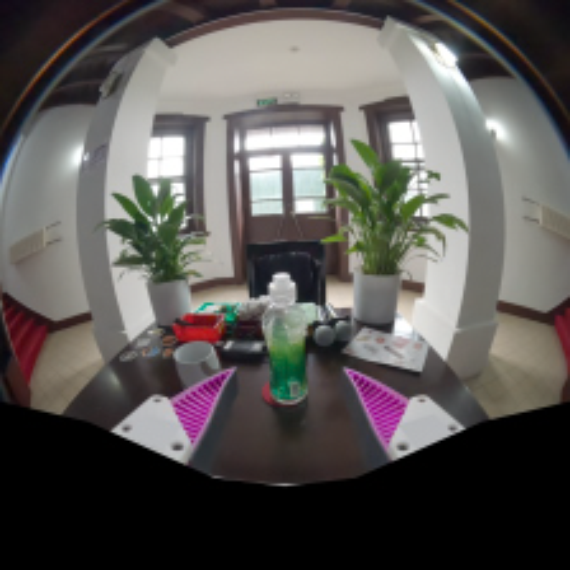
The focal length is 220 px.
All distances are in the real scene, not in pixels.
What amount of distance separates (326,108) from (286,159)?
3.766ft

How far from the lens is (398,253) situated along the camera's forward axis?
2.067 feet

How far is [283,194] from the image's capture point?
3474 millimetres

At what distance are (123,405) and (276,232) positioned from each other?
356.6 cm

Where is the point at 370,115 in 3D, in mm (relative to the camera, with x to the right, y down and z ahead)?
(1321, -2648, 2539)

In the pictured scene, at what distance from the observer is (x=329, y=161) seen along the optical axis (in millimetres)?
3174

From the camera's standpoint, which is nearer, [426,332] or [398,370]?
[398,370]

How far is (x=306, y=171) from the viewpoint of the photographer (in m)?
3.34

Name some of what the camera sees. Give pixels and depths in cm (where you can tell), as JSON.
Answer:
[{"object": "dark round table", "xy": [281, 454], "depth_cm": 25.6}, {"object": "dark door", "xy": [283, 184], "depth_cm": 341.9}, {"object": "clear glass", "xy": [288, 354]}, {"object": "patterned booklet", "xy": [388, 349], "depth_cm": 50.0}, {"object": "pale bottle-like container", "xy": [281, 291], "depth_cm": 25.5}]

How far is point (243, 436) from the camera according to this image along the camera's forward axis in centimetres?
29.1

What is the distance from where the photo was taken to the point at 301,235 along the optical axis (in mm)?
3663

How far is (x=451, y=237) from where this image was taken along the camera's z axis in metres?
1.01

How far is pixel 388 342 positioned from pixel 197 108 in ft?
14.11

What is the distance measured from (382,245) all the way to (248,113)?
349.2 centimetres

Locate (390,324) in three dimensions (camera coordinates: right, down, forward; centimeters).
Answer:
(32.3, 12.6, 63.0)

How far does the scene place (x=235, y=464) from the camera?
23.4cm

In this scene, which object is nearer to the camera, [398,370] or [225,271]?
[398,370]

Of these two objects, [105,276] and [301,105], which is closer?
[105,276]
